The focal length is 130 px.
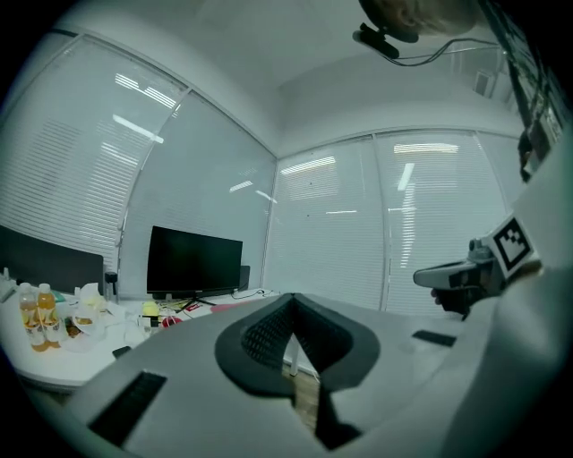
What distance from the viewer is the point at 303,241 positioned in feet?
4.22

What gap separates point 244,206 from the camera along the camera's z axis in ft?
4.17

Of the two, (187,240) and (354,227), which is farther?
(354,227)

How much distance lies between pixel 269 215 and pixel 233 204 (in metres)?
0.49

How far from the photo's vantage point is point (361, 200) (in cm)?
107.2

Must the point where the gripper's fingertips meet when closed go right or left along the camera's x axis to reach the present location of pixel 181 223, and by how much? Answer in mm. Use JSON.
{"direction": "left", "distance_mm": 746}

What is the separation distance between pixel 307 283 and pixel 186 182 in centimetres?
127.8

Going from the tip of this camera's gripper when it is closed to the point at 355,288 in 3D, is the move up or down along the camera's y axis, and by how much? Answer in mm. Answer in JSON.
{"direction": "down", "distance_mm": 421}

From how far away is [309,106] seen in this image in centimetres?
165.4

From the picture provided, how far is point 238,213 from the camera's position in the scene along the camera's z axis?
121.4 centimetres

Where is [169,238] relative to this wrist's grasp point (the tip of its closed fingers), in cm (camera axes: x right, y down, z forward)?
(-66.8, -0.1, 50.0)

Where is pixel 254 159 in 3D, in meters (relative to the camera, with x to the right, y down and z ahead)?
(-0.371, -0.767, 1.374)

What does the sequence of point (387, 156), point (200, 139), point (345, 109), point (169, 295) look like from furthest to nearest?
point (345, 109) > point (387, 156) > point (200, 139) > point (169, 295)

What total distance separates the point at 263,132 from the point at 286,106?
108.7cm

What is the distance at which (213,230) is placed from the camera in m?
1.00

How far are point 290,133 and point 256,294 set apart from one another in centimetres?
209.1

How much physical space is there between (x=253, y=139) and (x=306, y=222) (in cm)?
110.9

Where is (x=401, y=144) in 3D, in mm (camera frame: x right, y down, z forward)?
(1077, -807, 934)

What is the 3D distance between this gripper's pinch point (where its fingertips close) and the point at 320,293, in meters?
1.14

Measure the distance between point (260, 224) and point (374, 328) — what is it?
4.751ft

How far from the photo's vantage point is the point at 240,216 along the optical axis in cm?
122.9

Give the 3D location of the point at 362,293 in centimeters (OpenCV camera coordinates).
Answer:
(57.8, 51.0, 92.3)

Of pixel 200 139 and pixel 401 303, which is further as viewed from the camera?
pixel 200 139

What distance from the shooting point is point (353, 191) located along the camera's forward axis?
1122mm

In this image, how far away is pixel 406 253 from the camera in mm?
815

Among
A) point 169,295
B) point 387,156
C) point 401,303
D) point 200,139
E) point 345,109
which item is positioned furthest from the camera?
point 345,109
